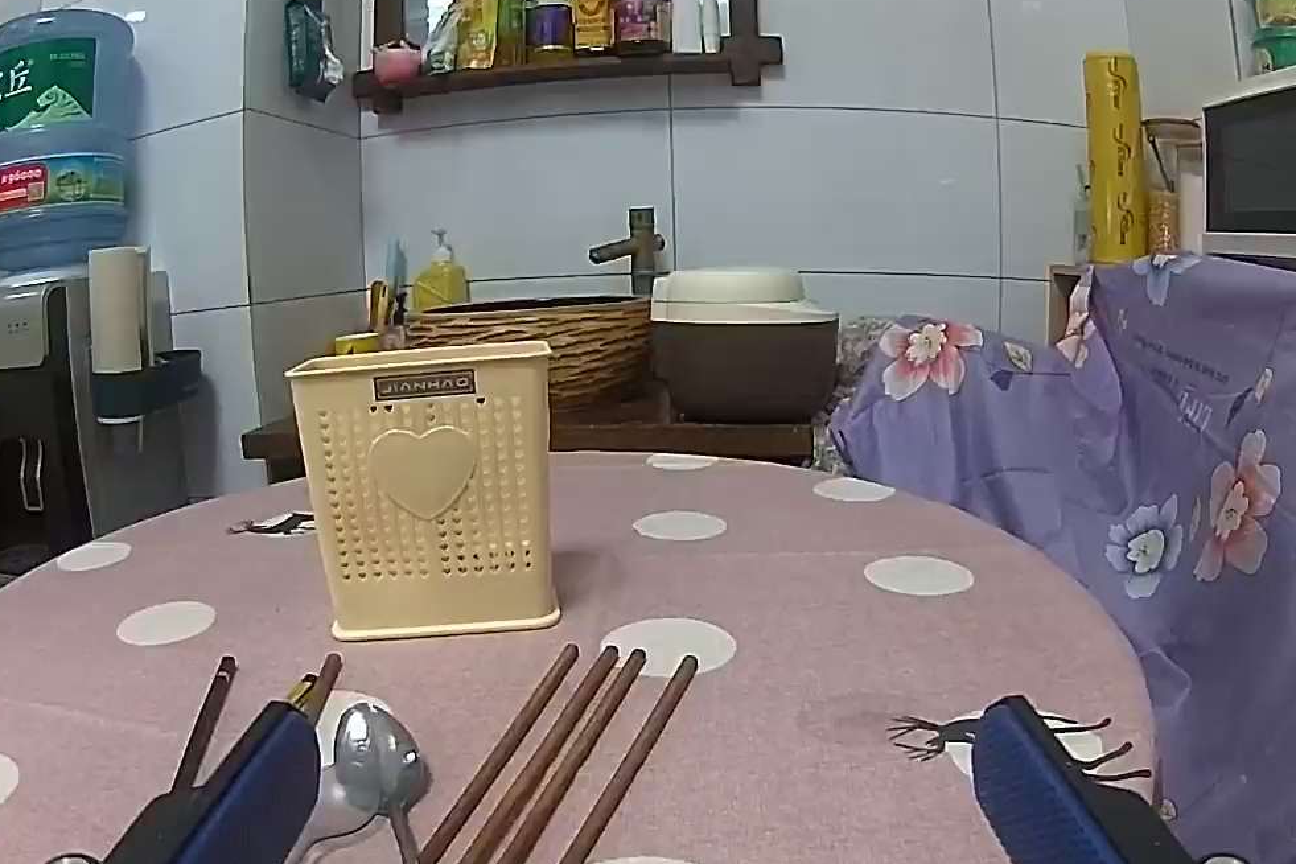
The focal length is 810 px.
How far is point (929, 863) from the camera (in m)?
0.248
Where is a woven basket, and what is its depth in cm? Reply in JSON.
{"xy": [601, 338], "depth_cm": 106.2}
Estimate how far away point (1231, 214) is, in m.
0.843
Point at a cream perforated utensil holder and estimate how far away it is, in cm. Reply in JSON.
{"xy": [426, 447], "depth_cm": 41.4}
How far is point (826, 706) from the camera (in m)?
0.358
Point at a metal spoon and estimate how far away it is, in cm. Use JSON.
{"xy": [381, 768], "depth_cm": 29.2}
